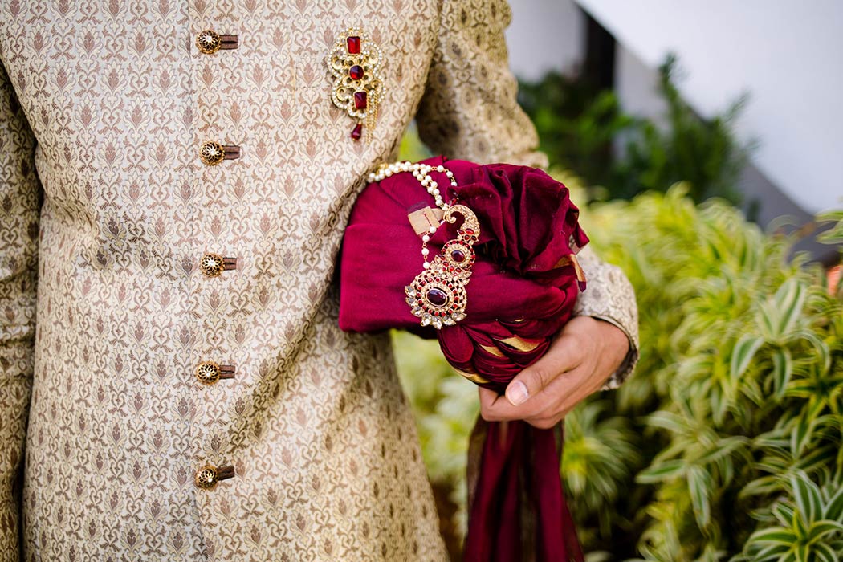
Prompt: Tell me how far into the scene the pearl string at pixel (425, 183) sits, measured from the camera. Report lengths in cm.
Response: 70.6 centimeters

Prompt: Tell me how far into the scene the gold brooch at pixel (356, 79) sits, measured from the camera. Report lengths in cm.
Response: 70.3 centimeters

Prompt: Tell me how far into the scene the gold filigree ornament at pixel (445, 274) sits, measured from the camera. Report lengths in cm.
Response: 65.8 centimeters

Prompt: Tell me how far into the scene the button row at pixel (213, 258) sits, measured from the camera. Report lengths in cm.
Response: 68.5 centimeters

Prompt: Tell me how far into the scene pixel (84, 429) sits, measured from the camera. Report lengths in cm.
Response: 71.8 centimeters

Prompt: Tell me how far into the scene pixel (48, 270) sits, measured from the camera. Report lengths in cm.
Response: 73.9 centimeters

